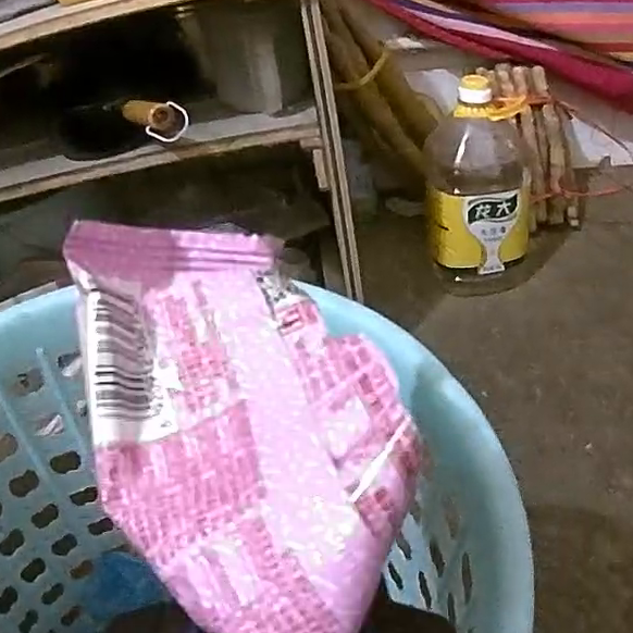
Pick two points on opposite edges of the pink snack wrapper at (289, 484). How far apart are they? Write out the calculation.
Real size ≈ 4.6 cm
Edge pixels: (149, 561), (411, 419)
Size in pixels = √((411 - 149)² + (561 - 419)²) = 298 px
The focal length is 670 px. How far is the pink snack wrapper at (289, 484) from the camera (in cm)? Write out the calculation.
Depth = focal length · real size / size in pixels = 670 · 4.6 / 298 = 10.3 cm
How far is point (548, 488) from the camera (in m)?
0.753
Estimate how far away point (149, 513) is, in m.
0.100
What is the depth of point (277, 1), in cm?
65.5
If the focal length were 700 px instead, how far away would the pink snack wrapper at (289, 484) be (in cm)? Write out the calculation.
Depth = focal length · real size / size in pixels = 700 · 4.6 / 298 = 10.8 cm
